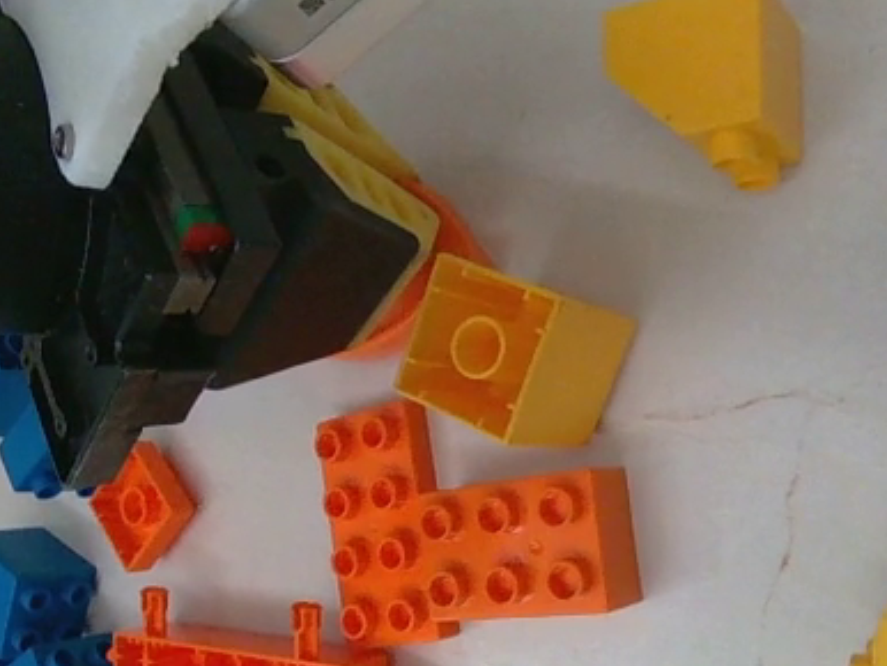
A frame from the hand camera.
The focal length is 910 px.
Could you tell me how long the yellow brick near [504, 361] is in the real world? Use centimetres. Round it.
5

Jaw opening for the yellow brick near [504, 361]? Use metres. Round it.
0.03

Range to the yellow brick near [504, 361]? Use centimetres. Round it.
18

